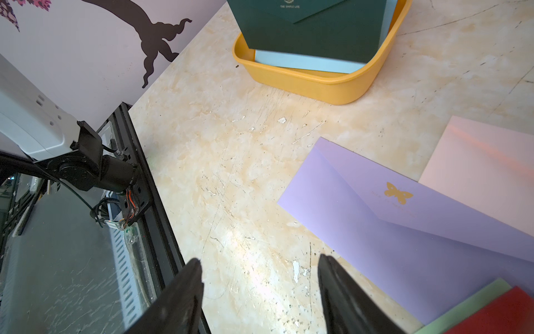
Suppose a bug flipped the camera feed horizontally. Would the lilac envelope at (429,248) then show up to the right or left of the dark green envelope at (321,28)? left
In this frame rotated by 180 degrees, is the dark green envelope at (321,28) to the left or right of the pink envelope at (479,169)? right
